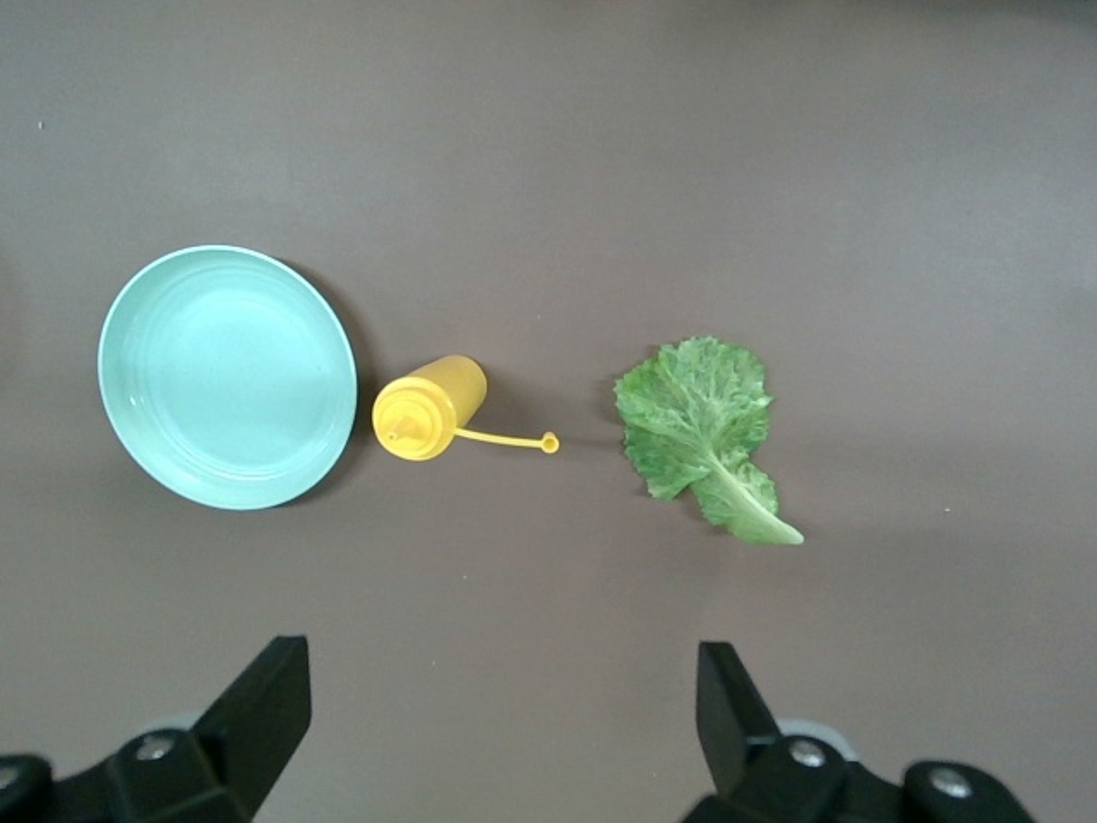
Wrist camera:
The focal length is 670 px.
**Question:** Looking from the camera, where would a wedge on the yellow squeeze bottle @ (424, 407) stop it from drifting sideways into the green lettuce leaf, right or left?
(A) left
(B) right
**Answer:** (B) right

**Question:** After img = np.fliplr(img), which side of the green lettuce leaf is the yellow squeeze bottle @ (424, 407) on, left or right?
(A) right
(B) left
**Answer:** (A) right

